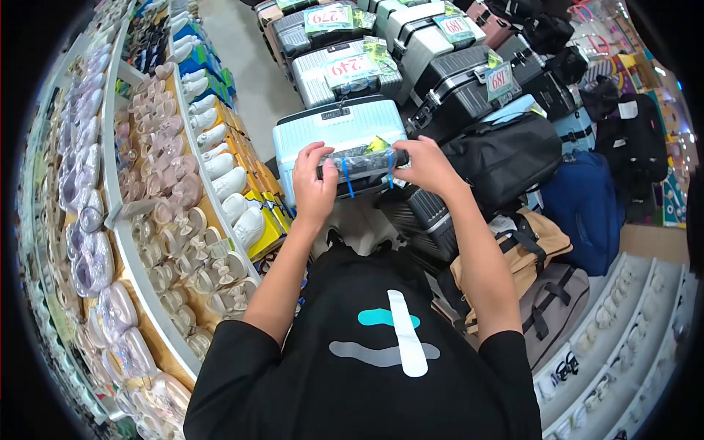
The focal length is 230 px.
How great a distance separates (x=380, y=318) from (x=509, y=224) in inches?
23.07

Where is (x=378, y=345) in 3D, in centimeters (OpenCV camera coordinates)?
(2.4, 16.5, 26.7)

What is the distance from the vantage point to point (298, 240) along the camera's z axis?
0.370 m

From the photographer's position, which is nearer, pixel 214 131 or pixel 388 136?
pixel 388 136

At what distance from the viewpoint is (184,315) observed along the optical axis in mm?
500

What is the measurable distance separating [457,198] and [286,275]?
30.8 centimetres

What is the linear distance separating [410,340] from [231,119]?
1.302 meters

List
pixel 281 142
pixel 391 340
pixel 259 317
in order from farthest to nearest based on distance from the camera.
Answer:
pixel 281 142 → pixel 259 317 → pixel 391 340

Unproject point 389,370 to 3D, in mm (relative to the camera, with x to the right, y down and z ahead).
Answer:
(34, 178, 227)

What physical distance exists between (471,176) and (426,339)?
45.1 cm

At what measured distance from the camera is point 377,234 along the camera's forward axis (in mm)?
1408

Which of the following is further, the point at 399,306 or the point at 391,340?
the point at 399,306

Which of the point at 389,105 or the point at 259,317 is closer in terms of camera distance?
the point at 259,317

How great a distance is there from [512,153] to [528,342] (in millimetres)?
608

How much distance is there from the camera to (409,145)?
37.7 cm

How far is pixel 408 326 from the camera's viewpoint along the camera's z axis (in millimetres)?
313

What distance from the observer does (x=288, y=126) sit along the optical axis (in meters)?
0.682

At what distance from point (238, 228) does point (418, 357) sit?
0.680 metres

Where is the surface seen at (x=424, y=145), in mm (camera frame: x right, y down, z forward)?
(113, -134, 370)

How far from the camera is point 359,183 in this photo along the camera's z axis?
0.755 metres

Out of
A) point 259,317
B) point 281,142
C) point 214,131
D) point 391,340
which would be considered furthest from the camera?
point 214,131

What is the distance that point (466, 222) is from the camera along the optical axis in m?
0.338

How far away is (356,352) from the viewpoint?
24.4 centimetres
